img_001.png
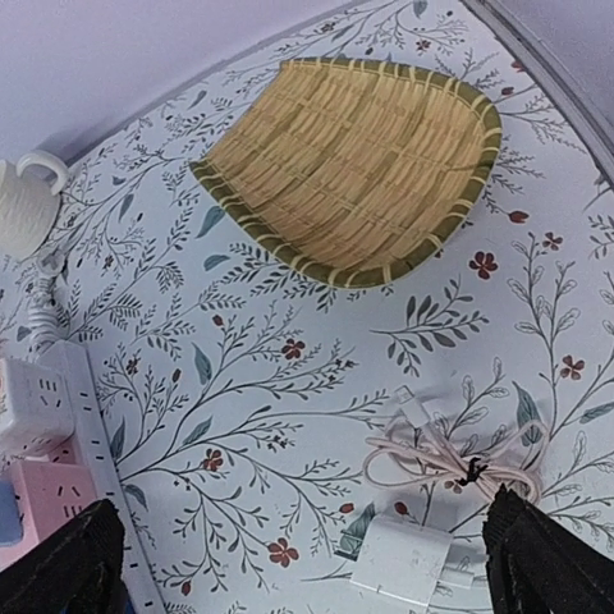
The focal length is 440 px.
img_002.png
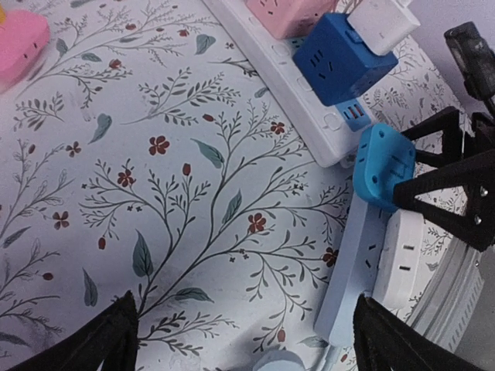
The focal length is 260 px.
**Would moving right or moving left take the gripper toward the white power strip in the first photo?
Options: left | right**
left

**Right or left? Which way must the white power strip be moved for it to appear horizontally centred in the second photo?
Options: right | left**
left

